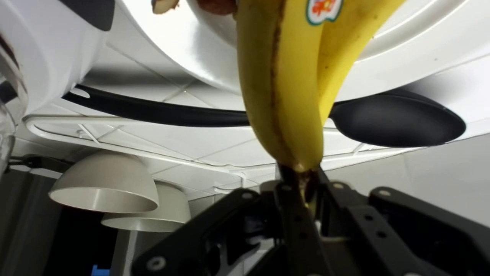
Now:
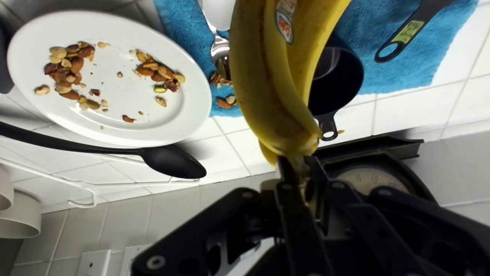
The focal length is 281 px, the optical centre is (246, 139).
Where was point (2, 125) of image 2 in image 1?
[123, 100]
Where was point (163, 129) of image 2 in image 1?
[403, 50]
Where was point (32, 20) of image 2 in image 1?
out of view
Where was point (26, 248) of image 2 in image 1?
hidden
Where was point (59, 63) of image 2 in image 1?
out of view
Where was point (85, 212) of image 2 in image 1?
hidden
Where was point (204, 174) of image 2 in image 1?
[453, 136]
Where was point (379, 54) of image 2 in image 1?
out of view
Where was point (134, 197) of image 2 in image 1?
hidden
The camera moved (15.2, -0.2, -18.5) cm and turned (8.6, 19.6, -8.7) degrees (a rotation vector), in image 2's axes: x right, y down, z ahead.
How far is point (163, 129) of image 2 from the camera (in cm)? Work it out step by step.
Match in image 1: (403, 50)
Lens distortion: small
With the camera's turn undone = (403, 50) rotated by (-8.6, -19.6, 8.7) degrees = (298, 117)
Parallax in x = 298 − 163 = 135 px
Pixels from centre = 298 − 246 = 52 px
Depth = (focal length × move right − pixels from centre × move ahead) / parallax = (281 × 15.2 − 52 × (-18.5)) / 135 = (4271.2 − (-962)) / 135 = 5233.2 / 135 = 38.8 cm
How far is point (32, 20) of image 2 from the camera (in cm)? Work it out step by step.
Match in image 1: out of view, so can't triangulate
Estimated depth ≈ 24.3 cm
